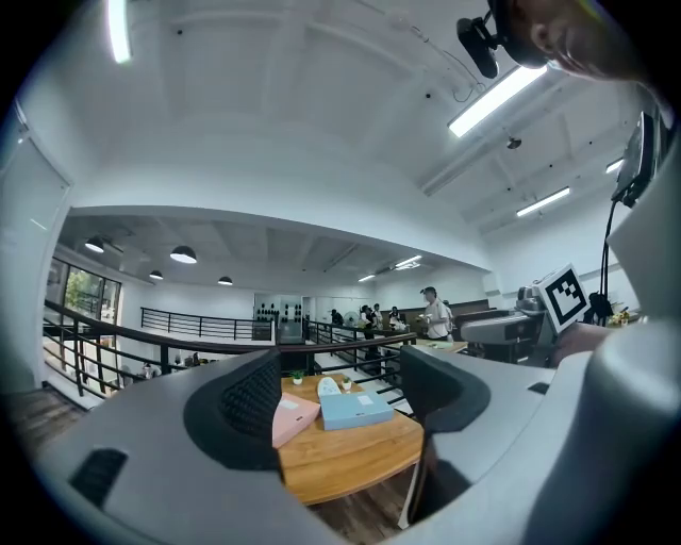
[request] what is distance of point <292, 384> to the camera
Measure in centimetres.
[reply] roughly 96.0 cm
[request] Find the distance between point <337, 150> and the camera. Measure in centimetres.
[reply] roughly 202.7 cm
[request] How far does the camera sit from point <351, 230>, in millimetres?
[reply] roughly 1717 mm
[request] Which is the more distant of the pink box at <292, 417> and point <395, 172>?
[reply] point <395, 172>
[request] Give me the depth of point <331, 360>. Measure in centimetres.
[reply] roughly 422.9 cm
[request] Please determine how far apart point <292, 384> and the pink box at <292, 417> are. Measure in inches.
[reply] roughly 19.7 in
